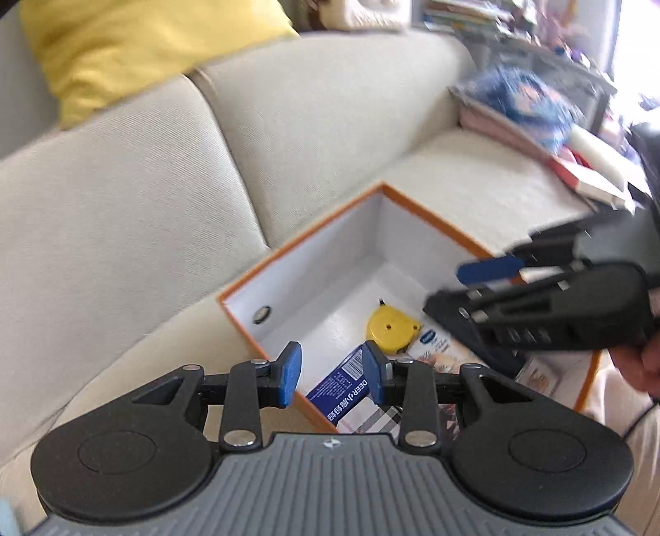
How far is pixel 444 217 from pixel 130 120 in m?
0.481

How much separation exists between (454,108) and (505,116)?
0.467ft

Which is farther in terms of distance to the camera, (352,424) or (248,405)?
(352,424)

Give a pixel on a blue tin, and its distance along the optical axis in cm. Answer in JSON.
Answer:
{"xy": [342, 390], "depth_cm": 29.3}

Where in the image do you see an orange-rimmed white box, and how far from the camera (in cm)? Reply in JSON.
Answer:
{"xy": [417, 208], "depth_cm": 30.1}

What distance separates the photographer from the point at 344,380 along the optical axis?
300 mm

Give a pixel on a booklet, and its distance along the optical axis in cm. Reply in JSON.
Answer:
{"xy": [437, 351], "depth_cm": 31.3}

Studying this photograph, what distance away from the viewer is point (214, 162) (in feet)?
1.220

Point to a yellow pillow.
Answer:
[136,45]

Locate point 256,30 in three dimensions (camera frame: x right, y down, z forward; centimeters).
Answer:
(-13.5, -40.1, 36.7)

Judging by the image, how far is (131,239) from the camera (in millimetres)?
322

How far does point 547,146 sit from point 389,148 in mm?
398

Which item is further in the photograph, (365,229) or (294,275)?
(365,229)

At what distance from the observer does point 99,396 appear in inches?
11.08

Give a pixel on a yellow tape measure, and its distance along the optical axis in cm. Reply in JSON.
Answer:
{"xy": [392, 330], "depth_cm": 31.9}

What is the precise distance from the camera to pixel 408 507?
40 mm

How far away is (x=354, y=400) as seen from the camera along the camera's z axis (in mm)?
284

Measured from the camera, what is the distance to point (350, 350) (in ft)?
1.066

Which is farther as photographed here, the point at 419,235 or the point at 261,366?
the point at 419,235

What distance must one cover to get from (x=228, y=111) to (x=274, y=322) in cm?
29.9

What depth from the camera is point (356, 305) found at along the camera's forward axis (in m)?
0.359

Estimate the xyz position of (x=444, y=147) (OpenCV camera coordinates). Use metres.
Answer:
(0.237, -0.293, 0.630)
